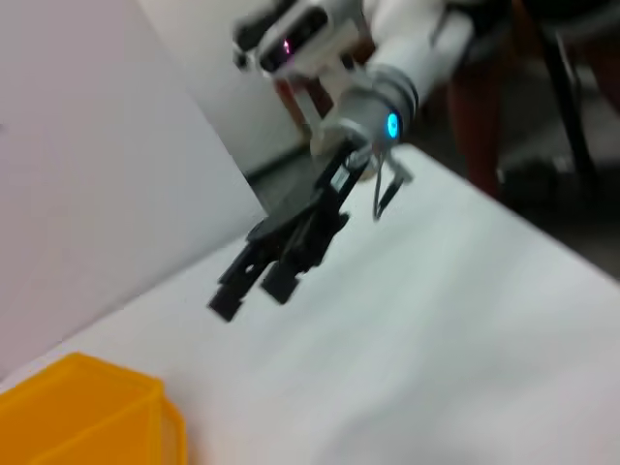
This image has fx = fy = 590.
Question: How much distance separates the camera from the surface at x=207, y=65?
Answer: Around 93 inches.

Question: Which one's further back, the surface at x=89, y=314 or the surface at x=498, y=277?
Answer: The surface at x=89, y=314.

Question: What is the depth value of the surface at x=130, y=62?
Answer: Around 25 inches.

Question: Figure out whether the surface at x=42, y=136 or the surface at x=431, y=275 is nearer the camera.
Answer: The surface at x=431, y=275.

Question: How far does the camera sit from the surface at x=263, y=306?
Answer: Around 25 inches.

